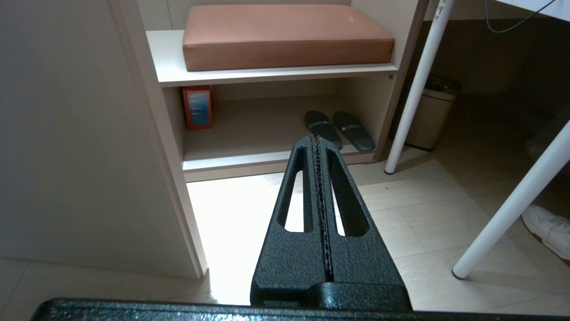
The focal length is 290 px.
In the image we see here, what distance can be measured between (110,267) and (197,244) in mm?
302

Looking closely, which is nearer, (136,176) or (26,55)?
(26,55)

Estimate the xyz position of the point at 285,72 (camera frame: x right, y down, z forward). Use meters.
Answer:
(-0.005, -0.293, 0.939)

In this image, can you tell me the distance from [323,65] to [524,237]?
0.915 m

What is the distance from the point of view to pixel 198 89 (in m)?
1.189

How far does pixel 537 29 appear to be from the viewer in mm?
1642

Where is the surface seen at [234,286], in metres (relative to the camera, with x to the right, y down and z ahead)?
(-0.151, 0.359, 0.834)

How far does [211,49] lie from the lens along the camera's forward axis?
88.5cm

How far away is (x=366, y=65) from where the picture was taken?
101.5cm

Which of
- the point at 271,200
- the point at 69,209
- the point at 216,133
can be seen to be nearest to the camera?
the point at 69,209

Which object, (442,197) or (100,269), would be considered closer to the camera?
(100,269)

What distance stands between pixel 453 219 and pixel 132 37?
1.119 m

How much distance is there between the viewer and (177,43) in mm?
1081

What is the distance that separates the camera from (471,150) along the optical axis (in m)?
1.359

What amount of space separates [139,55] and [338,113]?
1076mm

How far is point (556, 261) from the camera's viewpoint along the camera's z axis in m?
0.937

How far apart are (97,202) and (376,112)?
100.3cm

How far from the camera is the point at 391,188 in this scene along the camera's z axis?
116.4cm

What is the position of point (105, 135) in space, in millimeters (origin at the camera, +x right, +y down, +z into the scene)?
(-322, -48, 511)

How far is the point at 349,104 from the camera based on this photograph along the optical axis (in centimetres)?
141.6

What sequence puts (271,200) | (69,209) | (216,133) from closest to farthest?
(69,209) < (271,200) < (216,133)

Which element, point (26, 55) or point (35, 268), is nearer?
point (26, 55)

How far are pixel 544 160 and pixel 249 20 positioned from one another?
94.7 centimetres
